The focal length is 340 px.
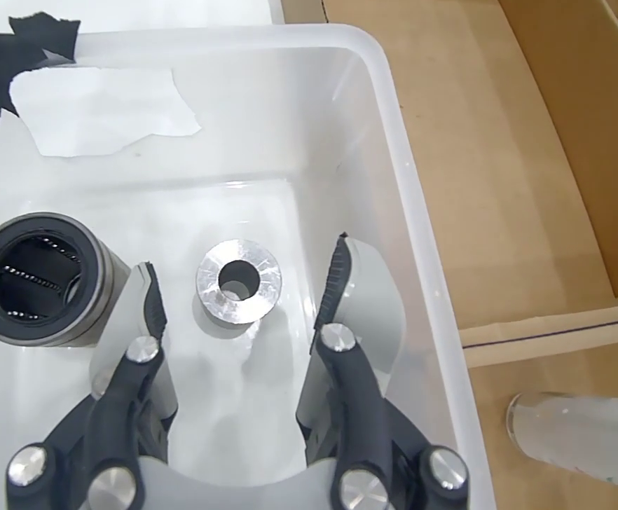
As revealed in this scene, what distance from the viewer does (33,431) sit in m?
0.15

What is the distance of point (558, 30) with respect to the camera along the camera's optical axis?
276mm

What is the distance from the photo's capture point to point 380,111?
0.13 m

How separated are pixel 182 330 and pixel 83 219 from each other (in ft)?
0.29

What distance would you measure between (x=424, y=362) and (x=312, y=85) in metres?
0.12

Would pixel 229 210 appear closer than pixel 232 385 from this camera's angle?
No

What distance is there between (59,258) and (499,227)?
0.876 ft

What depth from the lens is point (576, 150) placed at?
0.27 m

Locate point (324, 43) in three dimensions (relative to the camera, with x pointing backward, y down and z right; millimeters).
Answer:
(-132, -82, 6)

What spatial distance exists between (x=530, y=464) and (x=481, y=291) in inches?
4.22

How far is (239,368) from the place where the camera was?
0.602ft

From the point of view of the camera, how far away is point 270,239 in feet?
0.68

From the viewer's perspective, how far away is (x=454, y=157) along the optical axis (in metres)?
0.26

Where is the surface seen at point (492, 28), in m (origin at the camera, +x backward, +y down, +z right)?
(-0.304, -0.194, 0.156)

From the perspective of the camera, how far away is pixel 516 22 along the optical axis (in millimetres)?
306

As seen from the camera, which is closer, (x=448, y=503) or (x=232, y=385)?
(x=448, y=503)

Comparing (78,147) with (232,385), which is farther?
(232,385)

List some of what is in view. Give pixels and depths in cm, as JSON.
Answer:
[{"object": "black linear bearing", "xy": [40, 289], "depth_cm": 13.1}, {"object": "short silver bushing", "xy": [238, 289], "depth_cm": 15.9}]
